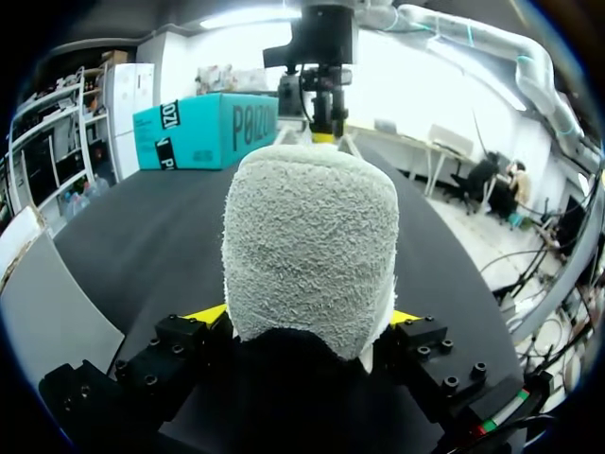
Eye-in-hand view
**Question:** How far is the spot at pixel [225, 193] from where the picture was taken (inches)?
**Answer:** 11.1

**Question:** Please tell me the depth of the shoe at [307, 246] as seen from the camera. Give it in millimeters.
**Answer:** 60

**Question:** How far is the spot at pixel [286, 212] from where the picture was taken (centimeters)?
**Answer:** 5.9

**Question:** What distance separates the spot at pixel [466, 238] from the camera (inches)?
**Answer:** 67.5

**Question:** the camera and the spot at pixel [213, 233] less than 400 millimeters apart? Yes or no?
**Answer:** yes

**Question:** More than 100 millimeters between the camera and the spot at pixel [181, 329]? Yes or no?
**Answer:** no

